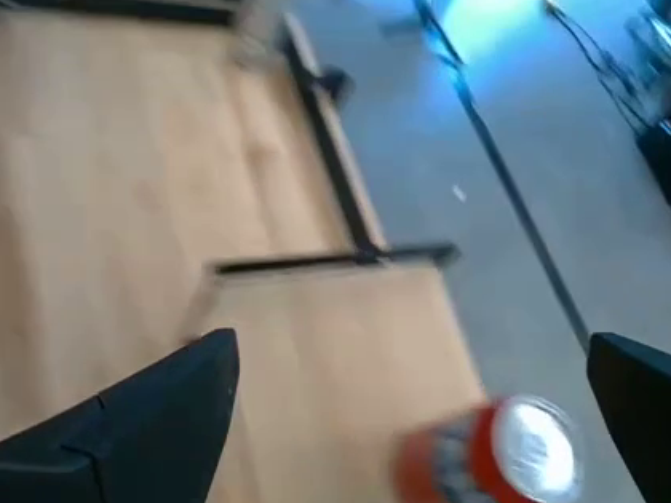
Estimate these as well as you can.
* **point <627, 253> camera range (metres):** 2.2
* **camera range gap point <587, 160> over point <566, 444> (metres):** 2.1
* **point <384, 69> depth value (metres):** 2.1
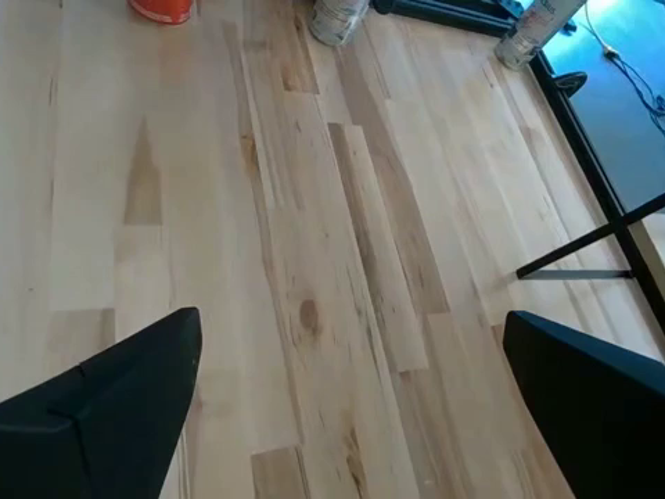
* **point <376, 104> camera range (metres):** 0.6
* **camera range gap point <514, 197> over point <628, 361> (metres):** 0.5
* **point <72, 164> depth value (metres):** 0.4
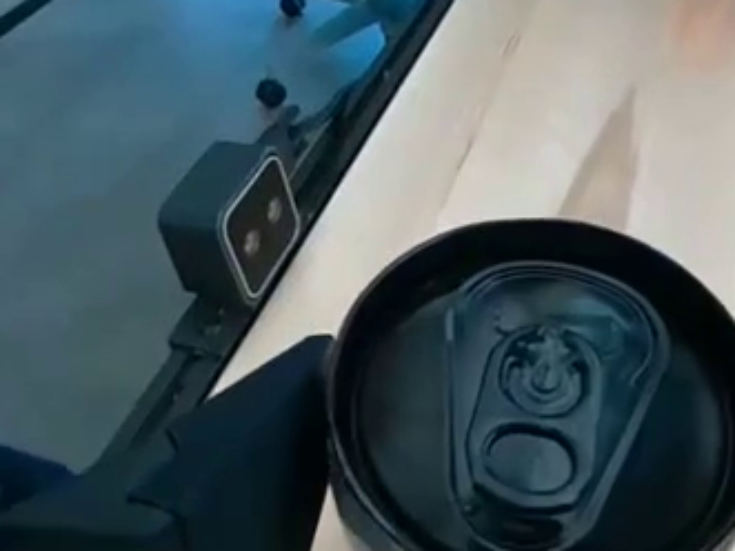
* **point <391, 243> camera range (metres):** 0.3
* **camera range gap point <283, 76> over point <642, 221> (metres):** 1.5
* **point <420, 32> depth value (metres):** 0.4
